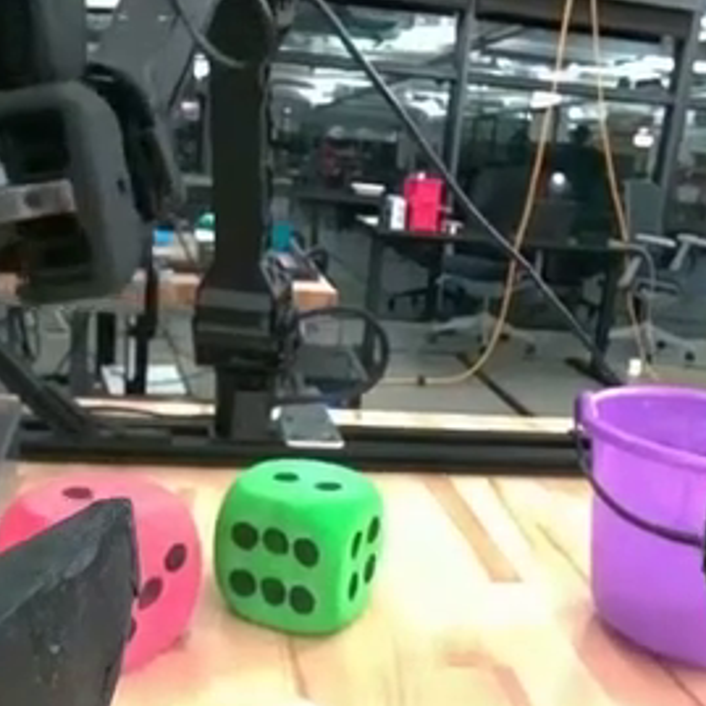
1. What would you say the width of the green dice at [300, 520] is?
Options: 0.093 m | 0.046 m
0.093 m
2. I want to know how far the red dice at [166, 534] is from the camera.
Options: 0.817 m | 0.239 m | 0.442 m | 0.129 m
0.442 m
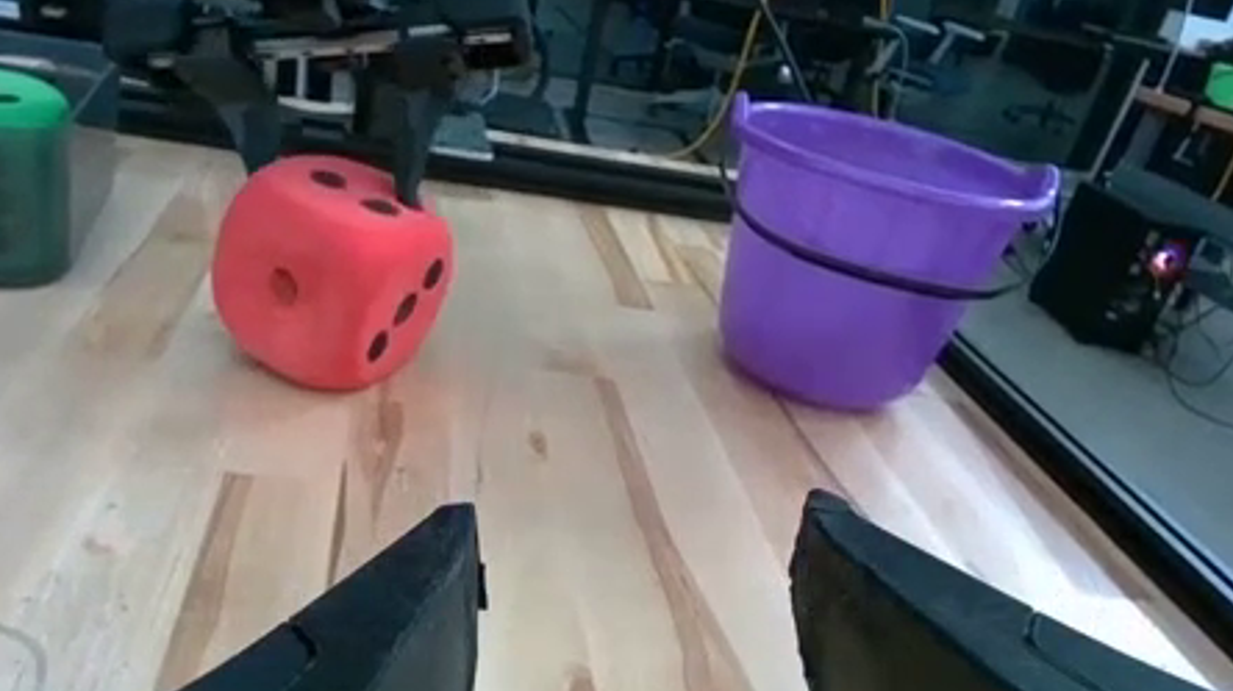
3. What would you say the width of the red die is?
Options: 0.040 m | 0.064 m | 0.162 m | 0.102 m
0.102 m
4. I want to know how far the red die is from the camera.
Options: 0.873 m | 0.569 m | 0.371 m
0.371 m
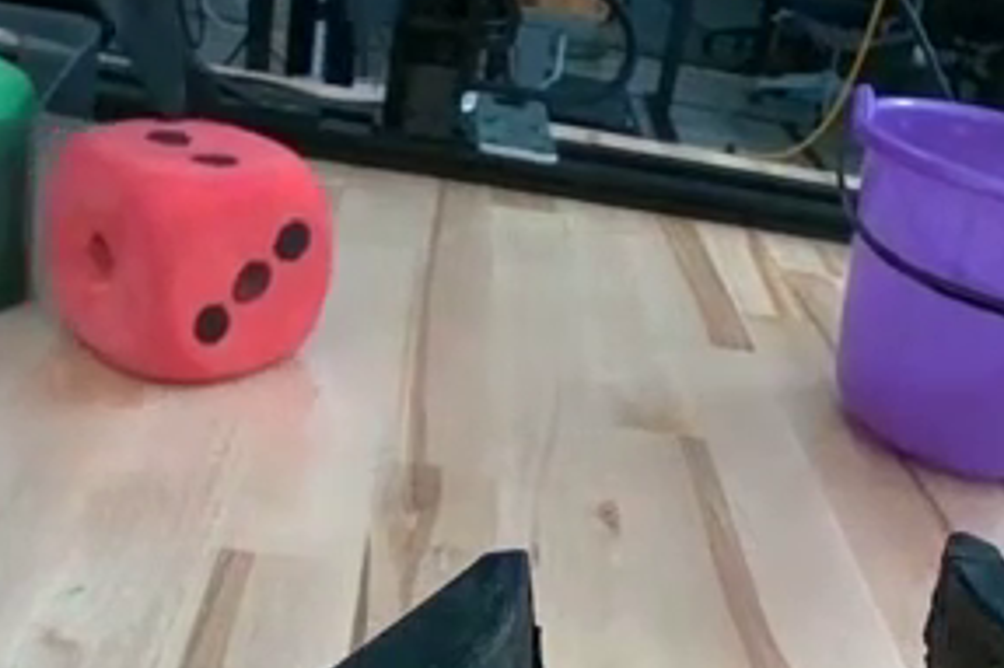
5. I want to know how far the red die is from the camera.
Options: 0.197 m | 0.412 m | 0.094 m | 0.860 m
0.412 m
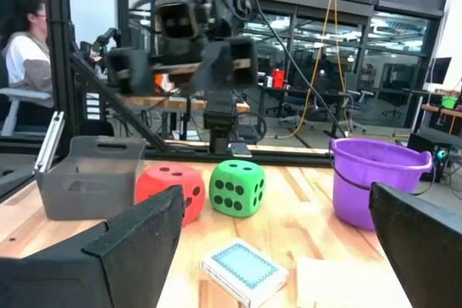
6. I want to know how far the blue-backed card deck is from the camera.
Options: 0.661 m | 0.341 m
0.341 m
